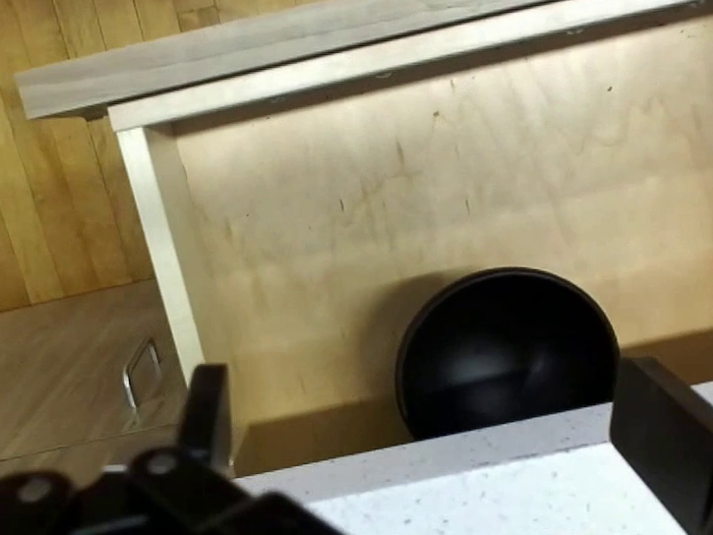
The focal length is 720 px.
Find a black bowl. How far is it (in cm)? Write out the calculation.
Pixel: (507, 345)
Opposite edges: (396, 366), (610, 324)
Span in the image = sqrt((610 - 396)^2 + (366 - 324)^2) = 218 px
Real span ≈ 11.5 cm
Depth = focal length * real span / span in the image = 720 * 11.5 / 218 = 38.0 cm
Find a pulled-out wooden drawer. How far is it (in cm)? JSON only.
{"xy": [439, 200], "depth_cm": 42.2}
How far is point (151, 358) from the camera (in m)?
0.684
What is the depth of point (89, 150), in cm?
111.2
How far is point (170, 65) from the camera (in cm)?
30.4
